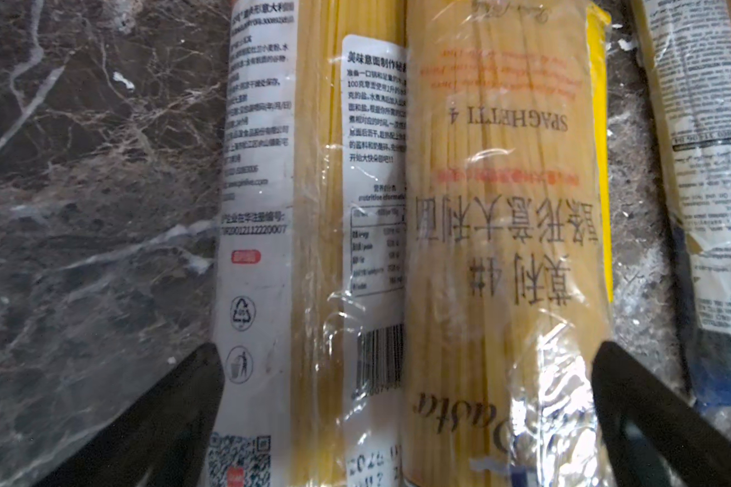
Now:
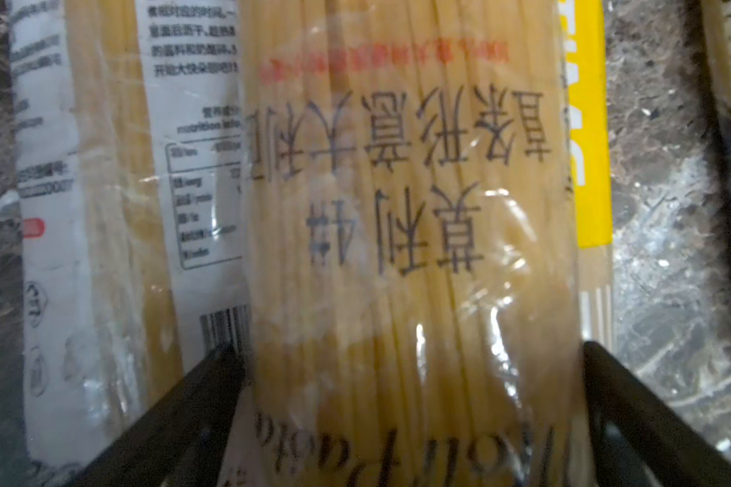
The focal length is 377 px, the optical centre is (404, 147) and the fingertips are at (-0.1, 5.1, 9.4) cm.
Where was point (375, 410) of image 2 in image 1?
[507, 389]
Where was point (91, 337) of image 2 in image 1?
[287, 341]
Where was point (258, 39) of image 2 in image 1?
[440, 154]
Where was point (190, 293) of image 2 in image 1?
[354, 315]
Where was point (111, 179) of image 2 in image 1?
[313, 227]
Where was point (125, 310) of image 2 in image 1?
[314, 322]
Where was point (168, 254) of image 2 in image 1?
[343, 285]
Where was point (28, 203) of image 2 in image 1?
[243, 238]
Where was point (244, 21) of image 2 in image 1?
[428, 140]
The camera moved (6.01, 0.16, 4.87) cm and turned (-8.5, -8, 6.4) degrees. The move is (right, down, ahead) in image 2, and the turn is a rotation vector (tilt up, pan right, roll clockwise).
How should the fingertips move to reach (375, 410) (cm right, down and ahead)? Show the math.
In image 1: (507, 389)
Lens distortion: small
With the camera's turn undone = (507, 389) rotated by (8.5, 8, -6.4) degrees = (579, 311)
Parallax in x = 579 - 375 = 204 px
Pixels from centre = 579 - 404 = 175 px
Depth = (focal length * move right - pixels from centre * move ahead) / parallax = (377 * 6.01 - 175 * 4.87) / 204 = (2265.77 - 852.25) / 204 = 1413.52 / 204 = 6.9 cm
Right of the camera ≈ -0.5 cm
Down from the camera ≈ 4.5 cm
Offset = (right, down, depth) - fingertips = (-0.5, 4.5, 6.9) - (-0.1, 5.1, 9.4) = (-0.4, -0.6, -2.5) cm
Is that point where the fingertips would close? maybe
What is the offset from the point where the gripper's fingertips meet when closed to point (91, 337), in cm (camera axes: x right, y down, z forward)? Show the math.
In image 1: (287, 341)
Lens distortion: small
With the camera's turn undone = (287, 341) rotated by (8.5, 8, -6.4) degrees = (365, 278)
Parallax in x = 365 - 91 = 274 px
Pixels from centre = 365 - 404 = -39 px
Depth = (focal length * move right - pixels from centre * move ahead) / parallax = (377 * 6.01 - (-39) * 4.87) / 274 = (2265.77 - (-189.93)) / 274 = 2455.7 / 274 = 9.0 cm
Right of the camera ≈ -7.5 cm
Down from the camera ≈ 4.3 cm
Offset = (right, down, depth) - fingertips = (-7.5, 4.3, 9.0) - (-0.1, 5.1, 9.4) = (-7.4, -0.8, -0.4) cm
Is that point where the fingertips would close? no
